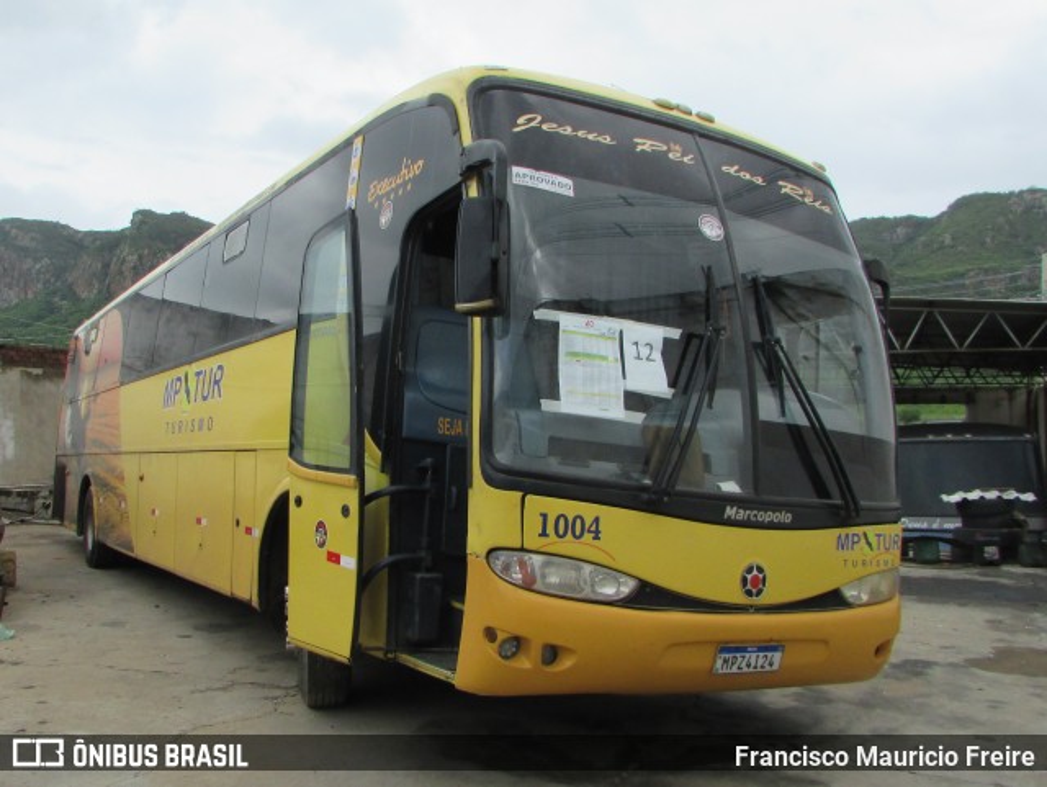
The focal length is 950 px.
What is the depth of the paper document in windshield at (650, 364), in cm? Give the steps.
Endpoints: (643, 323), (648, 395)
Real size ≈ 32.8 cm
Apparent size = √((648 − 643)² + (395 − 323)²) = 72 px
Depth = focal length × real size ÷ apparent size = 950 × 32.8 ÷ 72 = 432.8 cm
